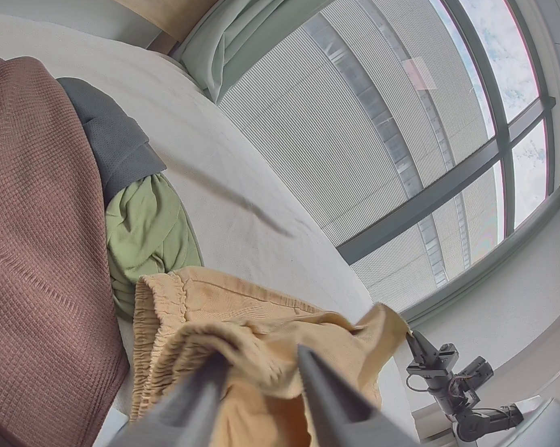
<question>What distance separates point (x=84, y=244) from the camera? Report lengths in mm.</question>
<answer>96 mm</answer>
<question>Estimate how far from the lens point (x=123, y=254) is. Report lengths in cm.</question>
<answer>12.1 cm</answer>
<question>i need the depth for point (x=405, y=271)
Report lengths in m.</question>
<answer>1.597 m</answer>
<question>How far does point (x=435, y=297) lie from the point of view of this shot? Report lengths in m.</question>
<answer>1.544 m</answer>
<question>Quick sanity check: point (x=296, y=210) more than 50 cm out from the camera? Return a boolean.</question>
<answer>True</answer>
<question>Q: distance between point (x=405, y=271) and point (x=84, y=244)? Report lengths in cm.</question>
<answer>194.9 cm</answer>
